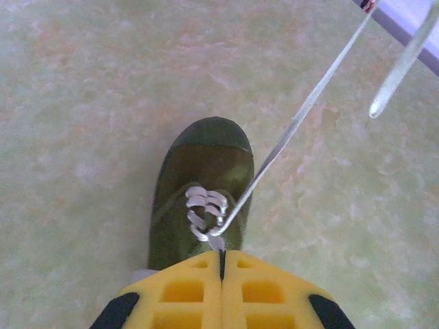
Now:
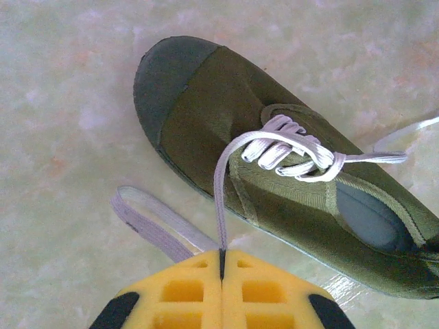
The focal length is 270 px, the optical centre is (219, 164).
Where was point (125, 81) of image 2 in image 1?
[105, 144]
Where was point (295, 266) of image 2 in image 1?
hidden
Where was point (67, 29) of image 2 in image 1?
[66, 116]
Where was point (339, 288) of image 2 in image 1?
hidden
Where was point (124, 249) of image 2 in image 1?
[109, 254]
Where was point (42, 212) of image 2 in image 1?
[50, 234]
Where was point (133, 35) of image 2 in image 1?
[110, 116]
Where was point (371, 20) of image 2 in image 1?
[263, 94]
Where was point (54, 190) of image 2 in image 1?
[58, 219]
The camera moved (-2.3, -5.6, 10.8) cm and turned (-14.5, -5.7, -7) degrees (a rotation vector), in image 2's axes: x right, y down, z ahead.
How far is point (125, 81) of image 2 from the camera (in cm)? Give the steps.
In image 1: (105, 144)
Lens distortion: small
Corrected for the turn = (105, 144) rotated by (14.5, 5.7, 7) degrees = (137, 62)
Shift in y = 62 - 81 = -19 px
Pixels from centre = 62 - 164 = -102 px
Depth = (focal length · move down - pixels from centre · move ahead) / shift = (270 · (-5.6) - (-102) · 10.8) / (-19) = (-1512 - (-1101.6)) / (-19) = -410.4 / (-19) = 21.6 cm
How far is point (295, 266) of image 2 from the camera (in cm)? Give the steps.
In image 1: hidden, so can't triangulate
Depth by eye ≈ 21.3 cm
